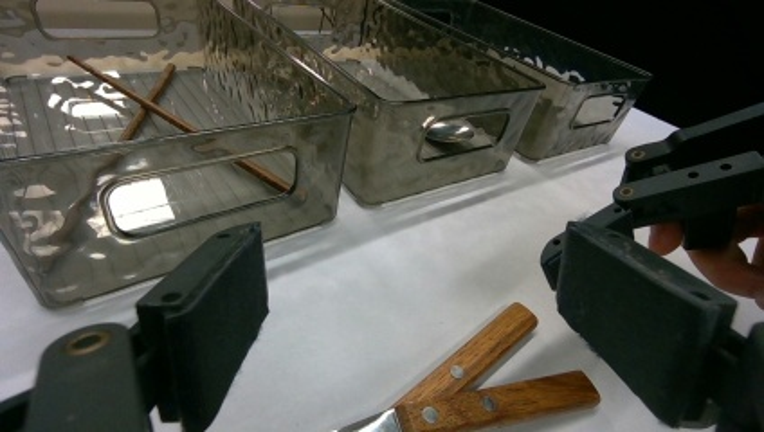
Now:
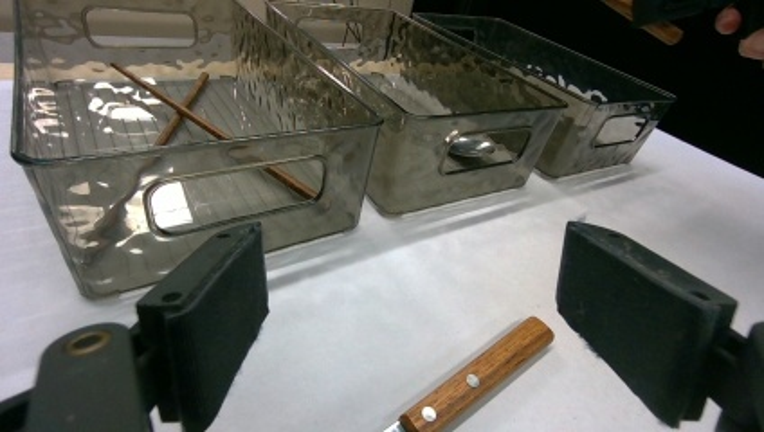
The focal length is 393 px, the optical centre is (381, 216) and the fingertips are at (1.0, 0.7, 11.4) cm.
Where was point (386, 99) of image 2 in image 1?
[359, 86]
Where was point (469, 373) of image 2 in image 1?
[453, 364]
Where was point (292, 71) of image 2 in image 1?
[262, 59]
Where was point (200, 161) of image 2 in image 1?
[166, 156]
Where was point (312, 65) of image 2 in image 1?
[282, 53]
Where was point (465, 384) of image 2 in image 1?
[449, 376]
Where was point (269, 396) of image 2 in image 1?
[249, 399]
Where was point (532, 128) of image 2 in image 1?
[510, 111]
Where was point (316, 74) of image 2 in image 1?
[286, 62]
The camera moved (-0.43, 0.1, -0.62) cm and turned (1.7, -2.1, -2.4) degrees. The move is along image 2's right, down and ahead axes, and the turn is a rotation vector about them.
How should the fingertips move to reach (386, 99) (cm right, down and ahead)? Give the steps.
Same point in image 1: (359, 86)
Lens distortion: small
With the camera's turn undone = (359, 86) rotated by (-1.7, 2.1, 2.4) degrees = (379, 98)
Shift in x = 379 - 386 = -7 px, too small to triangulate
Depth ≈ 23.7 cm
Right of the camera = (x - centre x) · depth / focal length = (386 - 381) · 23.7 / 393 = 0.3 cm
Down from the camera = (y - centre y) · depth / focal length = (99 - 216) · 23.7 / 393 = -7.1 cm
Offset = (right, down, depth) - fingertips = (0.3, -7.1, 23.7) - (1.0, 0.7, 11.4) = (-0.7, -7.8, 12.3) cm
Would closing now pinch that exact spot? no
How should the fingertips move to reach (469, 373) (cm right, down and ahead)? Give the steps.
Same point in image 1: (453, 364)
Lens distortion: small
With the camera's turn undone = (453, 364) rotated by (-1.7, 2.1, 2.4) degrees = (462, 382)
Shift in y = 382 - 373 = 9 px, too small to triangulate
Depth ≈ 17.6 cm
Right of the camera = (x - centre x) · depth / focal length = (469 - 381) · 17.6 / 393 = 3.9 cm
Down from the camera = (y - centre y) · depth / focal length = (373 - 216) · 17.6 / 393 = 7.0 cm
Offset = (right, down, depth) - fingertips = (3.9, 7.0, 17.6) - (1.0, 0.7, 11.4) = (2.9, 6.3, 6.2) cm
Would closing now pinch that exact spot? no
